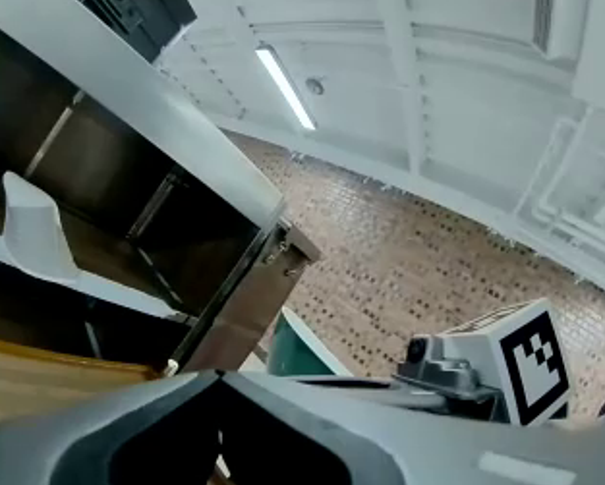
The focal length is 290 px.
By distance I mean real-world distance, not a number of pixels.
Determine the distance from point [424, 325] to point [80, 387].
3.04 m
Of the slipper at [35, 227] and point [424, 325], which lies nearer to the camera?
the slipper at [35, 227]
what depth is point [80, 387] at
0.32 m
How far away does point [445, 89] sit from the point where this was shot?
2.57 m
How far are point [445, 89] and the slipper at [35, 227] from each other?
3.20 m
Give the depth of point [180, 366] relative to the camera.
0.58 m
